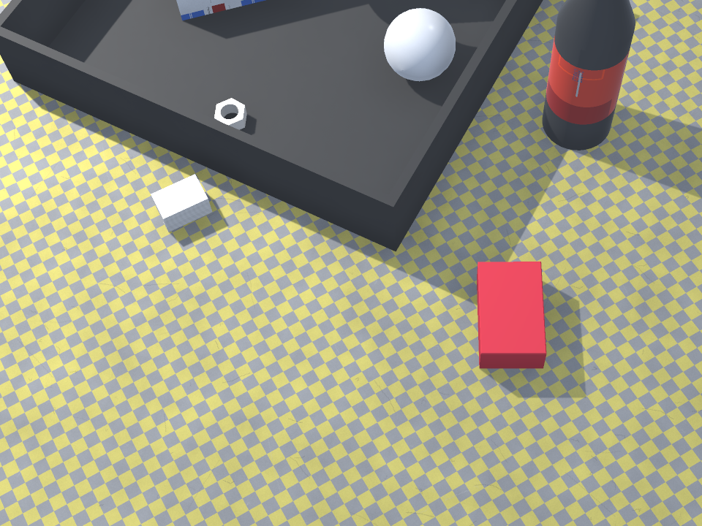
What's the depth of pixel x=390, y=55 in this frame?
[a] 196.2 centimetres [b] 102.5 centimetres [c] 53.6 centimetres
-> [b]
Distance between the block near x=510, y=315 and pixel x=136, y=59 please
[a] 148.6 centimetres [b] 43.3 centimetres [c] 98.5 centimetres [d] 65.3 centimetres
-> [b]
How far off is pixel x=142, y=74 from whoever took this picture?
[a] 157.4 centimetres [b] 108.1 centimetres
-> [b]
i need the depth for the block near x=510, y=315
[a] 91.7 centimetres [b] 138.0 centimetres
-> [a]
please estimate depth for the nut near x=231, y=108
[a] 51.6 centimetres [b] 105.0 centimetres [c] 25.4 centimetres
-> [b]
